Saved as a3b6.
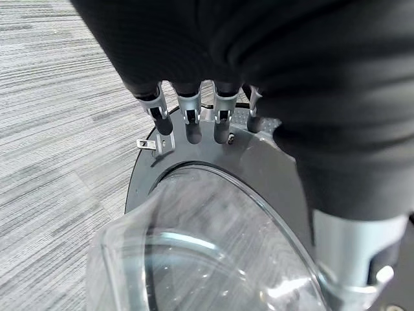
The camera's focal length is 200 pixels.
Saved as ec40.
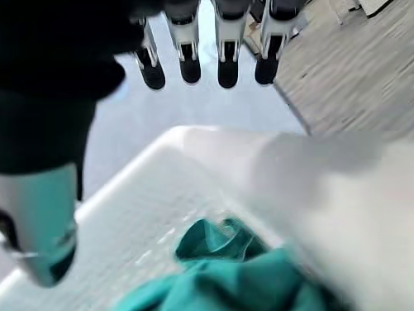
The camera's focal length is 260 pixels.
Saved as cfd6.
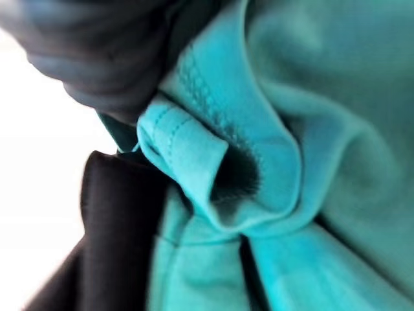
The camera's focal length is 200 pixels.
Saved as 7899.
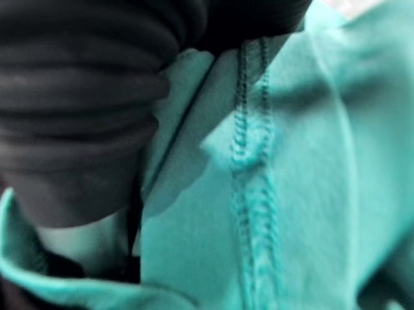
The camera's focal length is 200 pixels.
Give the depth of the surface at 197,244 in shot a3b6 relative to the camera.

6.8 in

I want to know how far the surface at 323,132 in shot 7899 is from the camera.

3.6 in

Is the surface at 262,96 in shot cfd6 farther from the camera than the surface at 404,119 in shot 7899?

no

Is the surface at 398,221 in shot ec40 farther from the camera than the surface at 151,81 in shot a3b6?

no

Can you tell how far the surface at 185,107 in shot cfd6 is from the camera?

2.6 in

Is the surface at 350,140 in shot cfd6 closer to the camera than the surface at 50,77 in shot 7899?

yes

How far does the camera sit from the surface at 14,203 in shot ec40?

2.5 in

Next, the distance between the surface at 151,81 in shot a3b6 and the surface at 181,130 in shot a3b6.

4.2 in

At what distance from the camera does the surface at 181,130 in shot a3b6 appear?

7.7 in

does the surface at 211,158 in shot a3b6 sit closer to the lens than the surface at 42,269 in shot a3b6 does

yes

